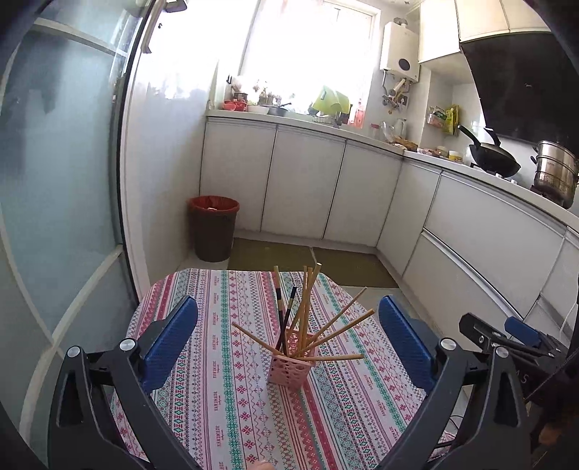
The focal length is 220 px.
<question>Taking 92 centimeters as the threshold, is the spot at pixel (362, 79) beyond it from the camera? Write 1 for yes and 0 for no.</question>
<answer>1</answer>
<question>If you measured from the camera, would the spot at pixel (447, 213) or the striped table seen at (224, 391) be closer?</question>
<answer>The striped table seen at (224, 391)</answer>
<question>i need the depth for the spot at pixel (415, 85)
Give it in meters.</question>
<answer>1.351 meters</answer>
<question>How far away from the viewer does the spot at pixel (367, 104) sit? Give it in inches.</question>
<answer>60.5 inches</answer>
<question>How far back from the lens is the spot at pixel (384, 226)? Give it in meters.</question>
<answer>1.412 meters</answer>
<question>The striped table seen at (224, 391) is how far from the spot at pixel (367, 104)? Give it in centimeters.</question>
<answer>199.2 centimeters</answer>
